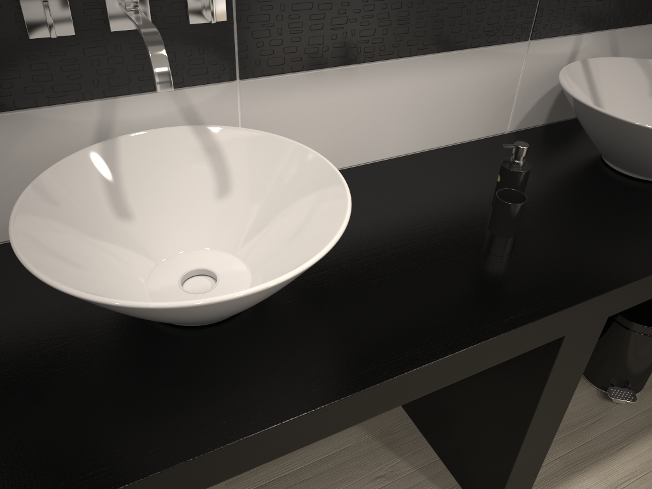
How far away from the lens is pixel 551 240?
127 cm

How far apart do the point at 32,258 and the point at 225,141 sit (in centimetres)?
48

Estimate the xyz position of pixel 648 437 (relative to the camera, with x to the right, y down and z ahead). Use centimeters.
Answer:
(105, 69, 185)

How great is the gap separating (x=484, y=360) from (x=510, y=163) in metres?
0.44

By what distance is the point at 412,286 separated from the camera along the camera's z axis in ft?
3.68

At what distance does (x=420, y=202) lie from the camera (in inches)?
54.4

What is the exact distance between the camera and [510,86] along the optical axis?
1638mm

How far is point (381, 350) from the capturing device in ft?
3.21

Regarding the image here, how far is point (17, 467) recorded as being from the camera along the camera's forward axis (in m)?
0.78

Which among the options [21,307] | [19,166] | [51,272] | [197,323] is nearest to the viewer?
[51,272]

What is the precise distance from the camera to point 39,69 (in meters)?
1.05

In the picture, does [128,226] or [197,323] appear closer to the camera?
[197,323]

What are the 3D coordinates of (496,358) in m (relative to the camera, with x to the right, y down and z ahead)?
(0.32, 0.25, 1.06)

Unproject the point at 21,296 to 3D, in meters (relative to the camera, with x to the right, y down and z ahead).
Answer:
(-0.57, 0.13, 1.05)

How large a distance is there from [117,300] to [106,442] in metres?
0.23

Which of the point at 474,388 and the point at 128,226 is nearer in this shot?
the point at 128,226

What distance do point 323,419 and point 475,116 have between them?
1.06 m

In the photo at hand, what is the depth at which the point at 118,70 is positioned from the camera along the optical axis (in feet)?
3.64

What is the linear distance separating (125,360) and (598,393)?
1706 mm

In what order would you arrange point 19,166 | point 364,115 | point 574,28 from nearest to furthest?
point 19,166 → point 364,115 → point 574,28

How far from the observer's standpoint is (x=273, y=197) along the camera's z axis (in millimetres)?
1139

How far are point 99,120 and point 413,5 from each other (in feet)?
2.51

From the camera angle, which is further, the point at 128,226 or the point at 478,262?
the point at 478,262
